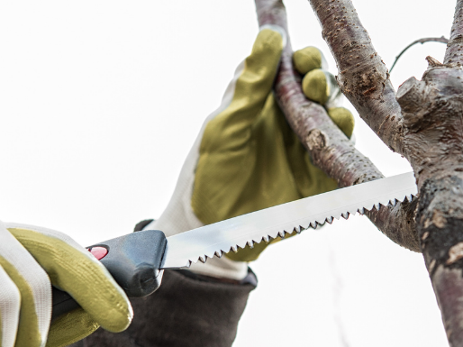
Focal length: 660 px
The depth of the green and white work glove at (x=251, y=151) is 531 mm.
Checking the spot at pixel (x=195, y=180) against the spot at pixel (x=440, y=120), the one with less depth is the spot at pixel (x=440, y=120).
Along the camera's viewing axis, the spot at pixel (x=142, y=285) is 319 mm out.
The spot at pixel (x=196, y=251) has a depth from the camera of 342 mm.
